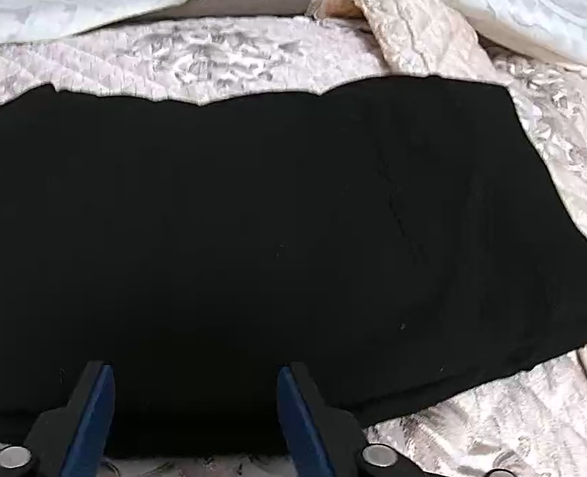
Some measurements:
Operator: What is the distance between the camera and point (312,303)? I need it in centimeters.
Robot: Roughly 16.6 cm.
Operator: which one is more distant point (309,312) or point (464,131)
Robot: Point (464,131) is the more distant one.
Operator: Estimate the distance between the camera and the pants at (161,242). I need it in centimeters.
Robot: 17.7 cm.
